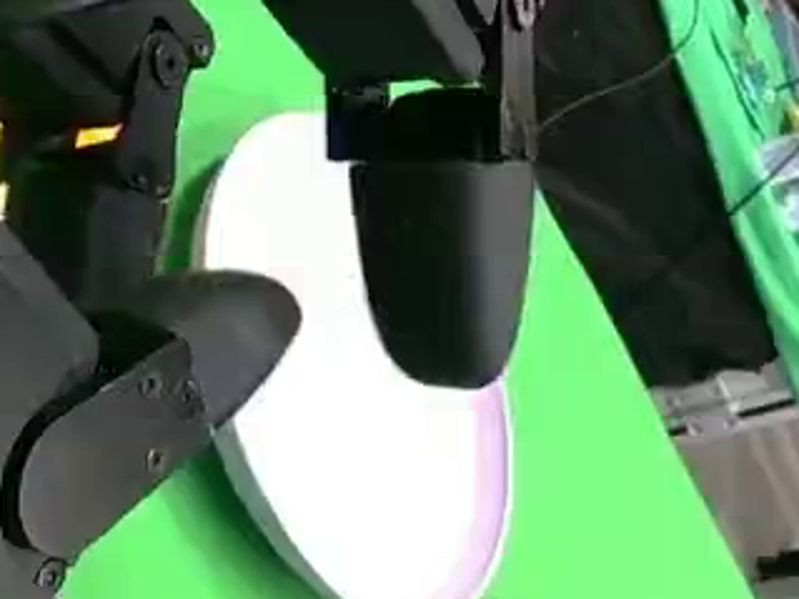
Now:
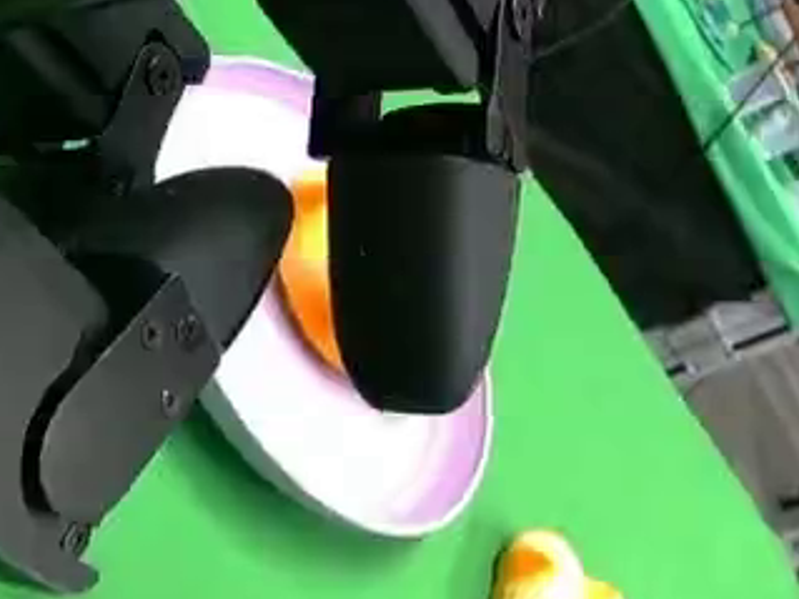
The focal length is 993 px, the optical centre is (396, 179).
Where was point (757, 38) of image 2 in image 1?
[792, 105]
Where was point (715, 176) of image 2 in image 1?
[737, 243]
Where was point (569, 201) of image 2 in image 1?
[589, 255]
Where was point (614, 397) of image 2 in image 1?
[623, 471]
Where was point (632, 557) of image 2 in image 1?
out of view
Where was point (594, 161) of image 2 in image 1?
[618, 214]
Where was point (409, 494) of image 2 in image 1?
[424, 584]
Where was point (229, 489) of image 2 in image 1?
[244, 565]
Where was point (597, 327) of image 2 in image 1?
[612, 396]
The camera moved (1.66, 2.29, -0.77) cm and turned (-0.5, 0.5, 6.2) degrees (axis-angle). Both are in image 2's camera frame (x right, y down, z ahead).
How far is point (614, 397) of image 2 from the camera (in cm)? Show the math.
Same point in image 1: (623, 471)
Lens distortion: small
Without the rotation = (623, 471) rotated by (0.5, -0.5, -6.2) degrees = (643, 435)
Shift in y = 435 - 397 = 38 px
Pixels from centre = 435 - 179 = 256 px
Depth = (focal length · move down - pixels from centre · move ahead) / shift = (993 · 2.29 - 256 · (-0.77)) / 38 = (2273.97 - (-197.12)) / 38 = 2471.09 / 38 = 65.0 cm
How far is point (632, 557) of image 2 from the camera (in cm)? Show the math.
Same point in image 1: out of view, so can't triangulate
Depth by eye ≈ 54.4 cm
